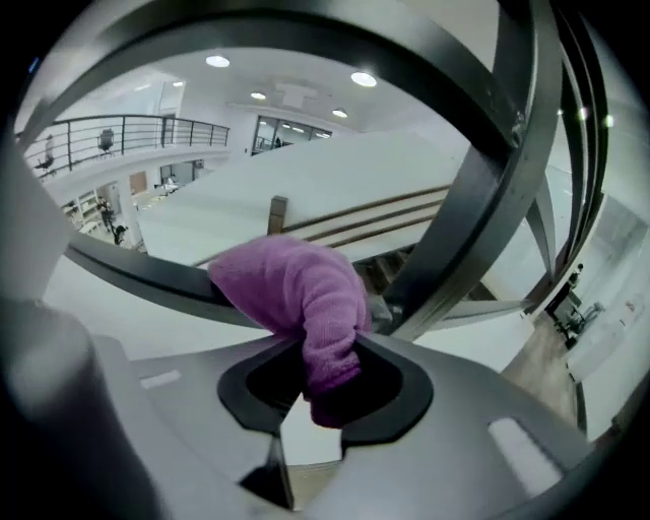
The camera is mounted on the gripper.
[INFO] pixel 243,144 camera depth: 18.2 feet
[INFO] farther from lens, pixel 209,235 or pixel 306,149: Pixel 209,235
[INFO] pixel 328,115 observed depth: 16.1 feet
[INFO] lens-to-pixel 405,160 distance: 4.3 feet
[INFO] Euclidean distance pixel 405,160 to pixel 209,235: 7.6 feet
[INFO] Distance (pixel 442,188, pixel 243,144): 25.8 feet
